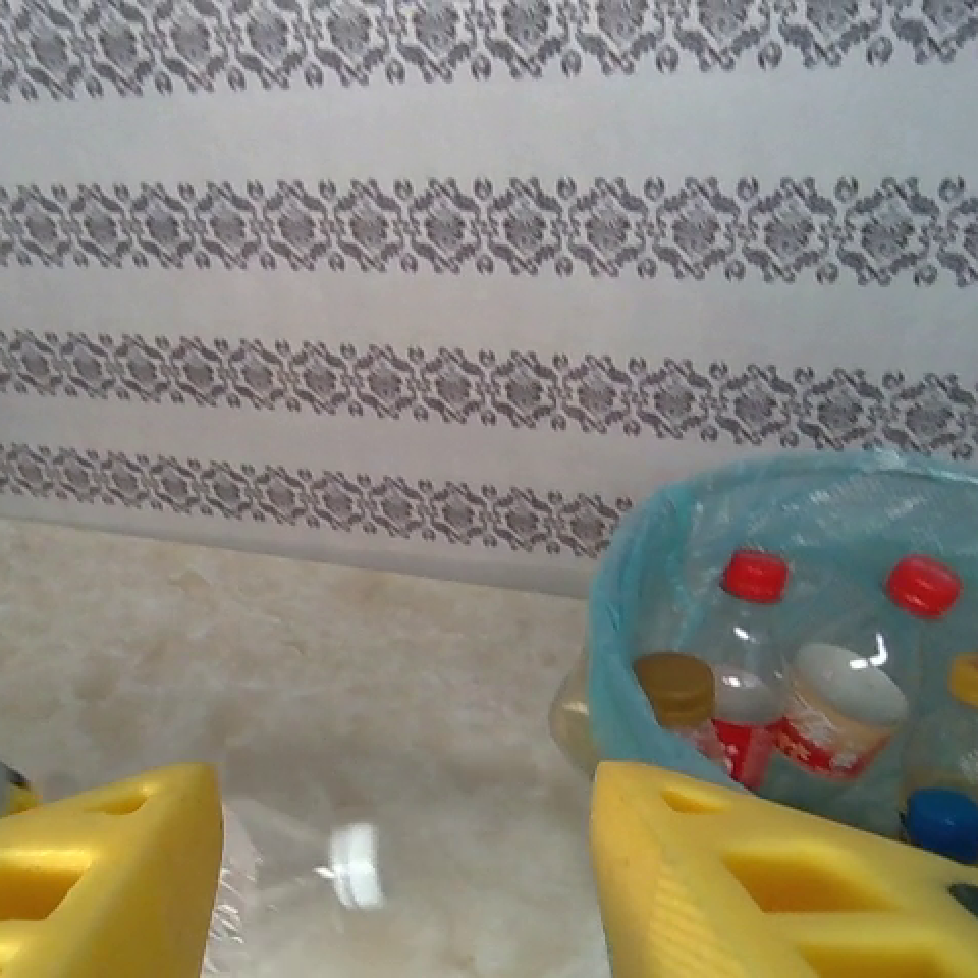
Question: Suppose the blue cap located at (x=942, y=820) stays put and the gripper edges right from the camera's view. Does the gap between them shrink?
A. yes B. no
Answer: A

Question: Suppose a robot must pull the light-blue bag located at (x=842, y=518), not push it, so it lines up with the image centre. Which side of the light-blue bag located at (x=842, y=518) should the gripper hold, left or right?
A. left B. right
Answer: A

